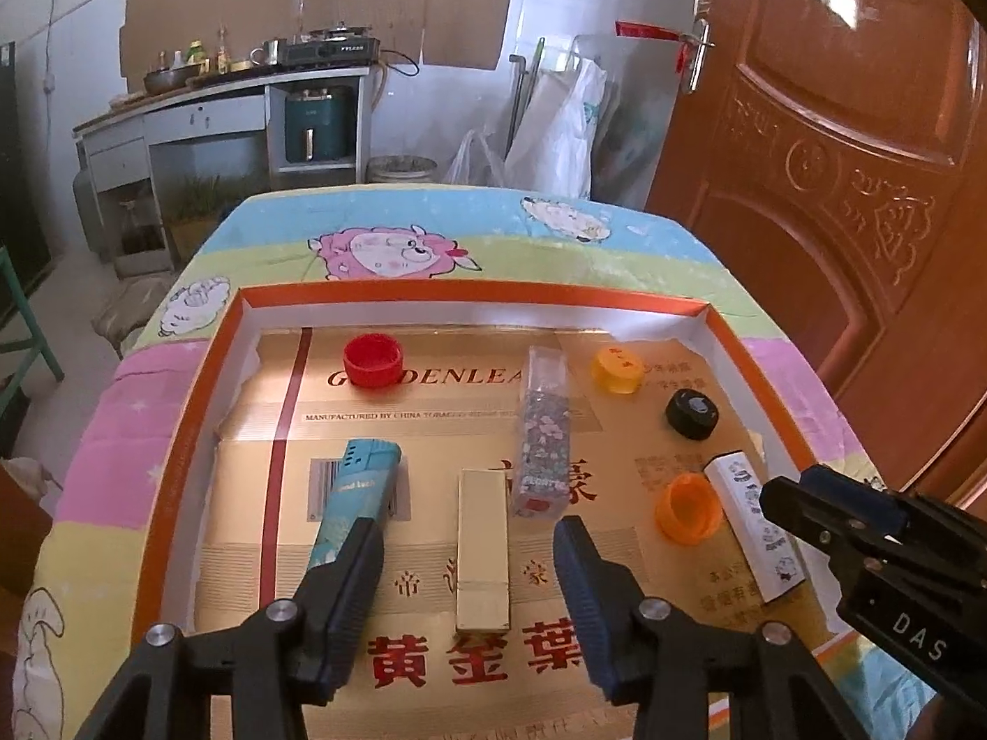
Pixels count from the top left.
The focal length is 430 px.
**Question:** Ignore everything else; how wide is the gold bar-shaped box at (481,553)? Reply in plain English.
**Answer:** The span of the gold bar-shaped box at (481,553) from edge to edge is 17 millimetres.

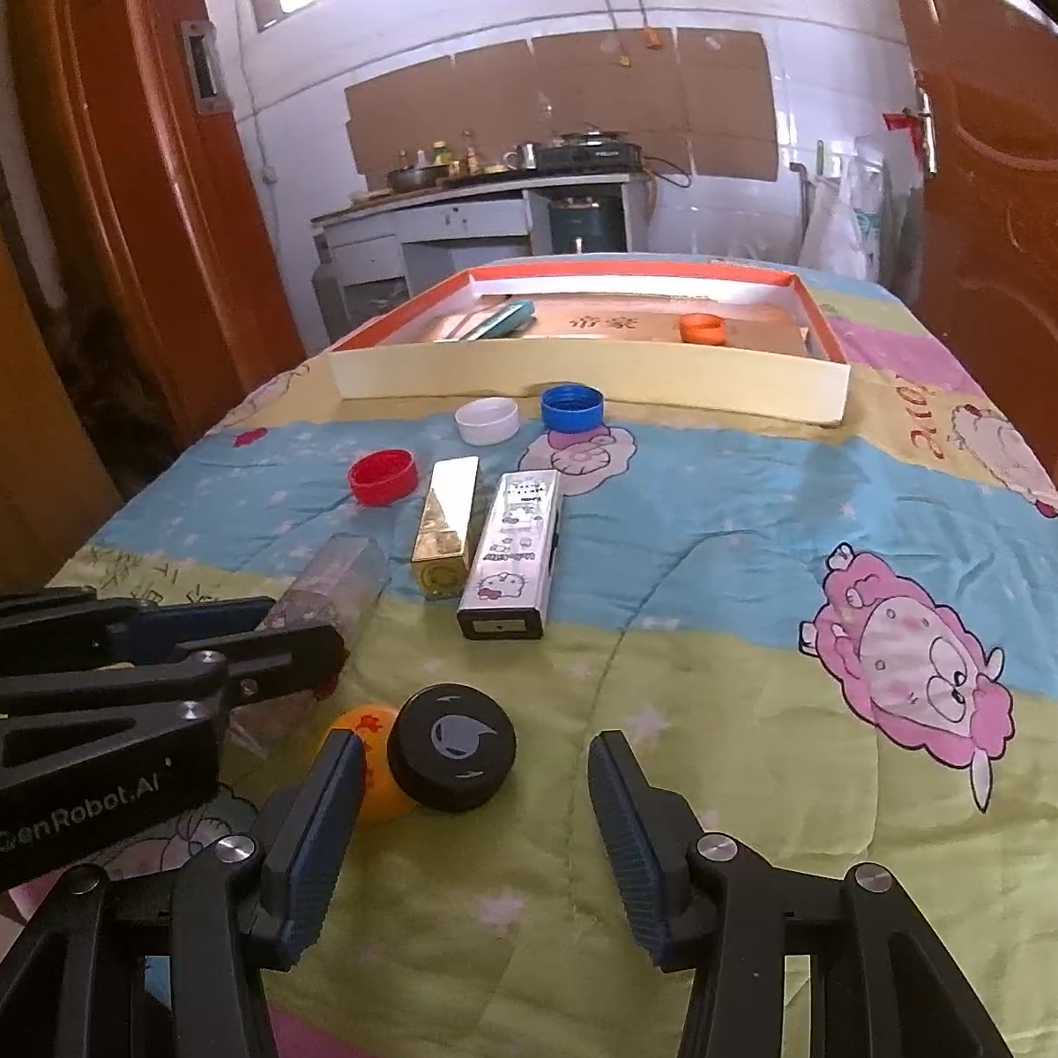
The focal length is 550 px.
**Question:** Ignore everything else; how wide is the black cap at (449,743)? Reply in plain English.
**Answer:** The span of the black cap at (449,743) from edge to edge is 28 millimetres.

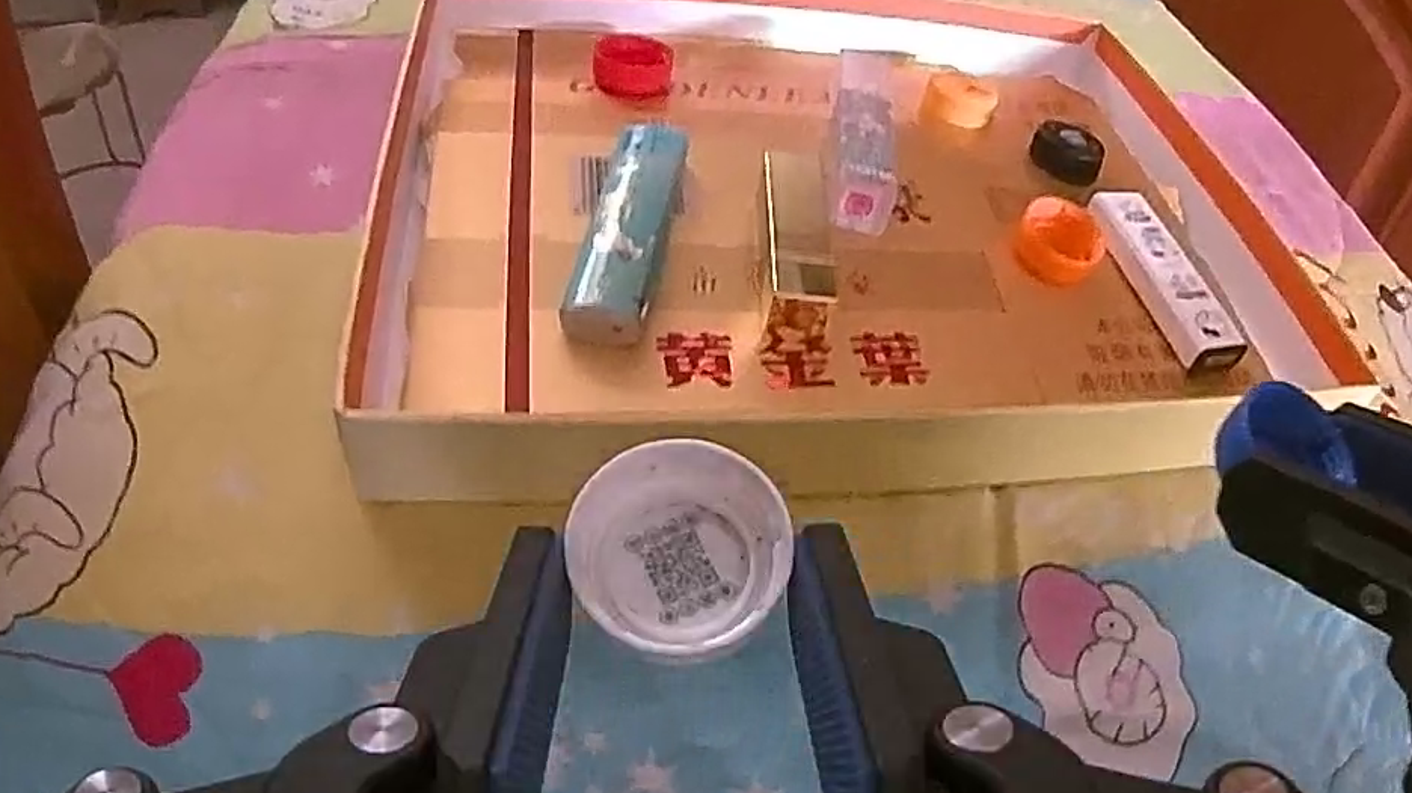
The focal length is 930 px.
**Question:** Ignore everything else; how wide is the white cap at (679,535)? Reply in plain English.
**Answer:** The span of the white cap at (679,535) from edge to edge is 30 millimetres.

